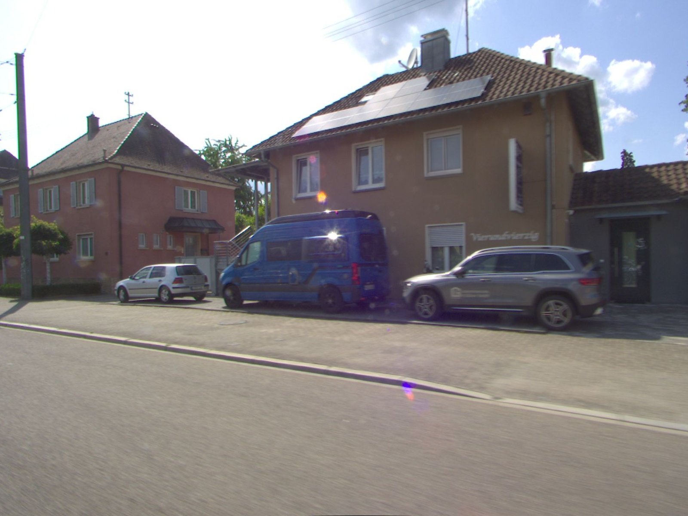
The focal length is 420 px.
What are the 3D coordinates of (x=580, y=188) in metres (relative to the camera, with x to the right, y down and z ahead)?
(7.42, -2.08, 13.00)

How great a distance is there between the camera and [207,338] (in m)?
8.79

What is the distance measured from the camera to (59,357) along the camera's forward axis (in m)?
7.45

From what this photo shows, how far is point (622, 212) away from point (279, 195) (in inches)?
455

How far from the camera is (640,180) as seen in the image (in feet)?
40.2

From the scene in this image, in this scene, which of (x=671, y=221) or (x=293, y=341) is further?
(x=671, y=221)

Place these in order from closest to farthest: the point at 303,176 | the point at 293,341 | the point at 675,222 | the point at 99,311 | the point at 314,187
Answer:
the point at 293,341
the point at 675,222
the point at 99,311
the point at 303,176
the point at 314,187

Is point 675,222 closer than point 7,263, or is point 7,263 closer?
point 675,222

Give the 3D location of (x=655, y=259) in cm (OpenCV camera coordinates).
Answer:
(847, 5, 1119)

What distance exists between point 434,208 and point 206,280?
9.21m

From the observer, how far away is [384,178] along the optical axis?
554 inches

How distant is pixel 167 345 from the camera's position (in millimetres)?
8288

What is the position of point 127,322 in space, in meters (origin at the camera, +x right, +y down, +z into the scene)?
(-5.74, 1.65, 11.37)

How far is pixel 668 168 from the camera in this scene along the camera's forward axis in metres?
12.4

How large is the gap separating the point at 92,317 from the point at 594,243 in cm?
1472

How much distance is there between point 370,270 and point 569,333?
17.1 ft

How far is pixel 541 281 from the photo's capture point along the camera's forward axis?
8.62 metres

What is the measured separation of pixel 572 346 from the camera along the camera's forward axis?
7242 millimetres

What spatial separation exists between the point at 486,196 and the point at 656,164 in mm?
5468

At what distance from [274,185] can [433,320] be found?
31.0ft

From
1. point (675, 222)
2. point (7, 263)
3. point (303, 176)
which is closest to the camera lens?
point (675, 222)

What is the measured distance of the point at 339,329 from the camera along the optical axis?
370 inches
